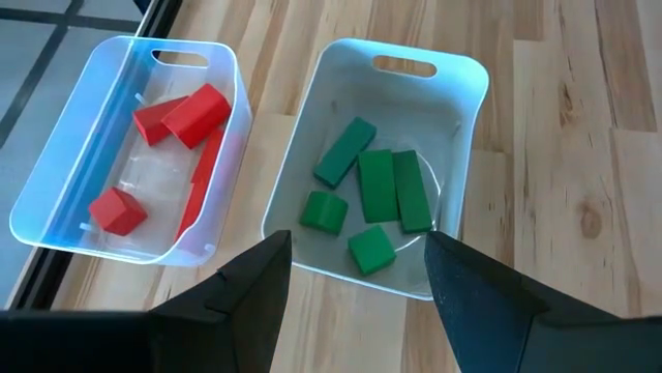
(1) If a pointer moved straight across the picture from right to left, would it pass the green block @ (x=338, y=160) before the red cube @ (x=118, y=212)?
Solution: Yes.
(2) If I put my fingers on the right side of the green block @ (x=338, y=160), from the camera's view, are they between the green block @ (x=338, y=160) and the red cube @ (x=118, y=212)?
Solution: No.
